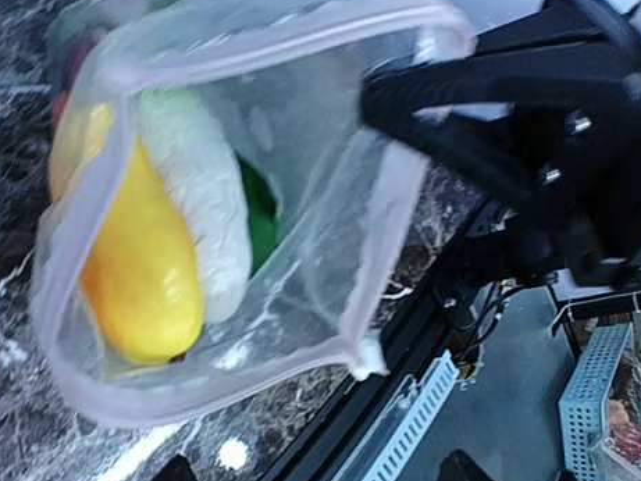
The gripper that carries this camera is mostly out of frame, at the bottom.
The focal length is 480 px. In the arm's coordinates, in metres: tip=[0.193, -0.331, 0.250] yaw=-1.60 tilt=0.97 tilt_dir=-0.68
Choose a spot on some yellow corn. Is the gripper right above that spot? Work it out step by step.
Yellow corn: at (139, 266)
Where the gripper would land: (157, 430)
Offset right in the image ~ -0.005 m
Offset up in the image ~ 0.063 m
Image right, in the arm's axes = (cos(yaw), sin(yaw)) = (cos(-1.60), sin(-1.60)) = (-0.029, -1.000)
Image up, in the arm's axes = (-sin(yaw), cos(yaw)) = (1.000, -0.029)
Move = offset right * image right + offset up * image up = -0.005 * (-0.029, -1.000) + 0.063 * (1.000, -0.029) = (0.063, 0.003) m
Goal = tip + move = (0.193, -0.331) + (0.063, 0.003) = (0.256, -0.328) m
Length of the move = sqrt(0.063**2 + 0.003**2) = 0.063 m
Lined up (within 0.02 m)? 0.063 >= 0.02, so no
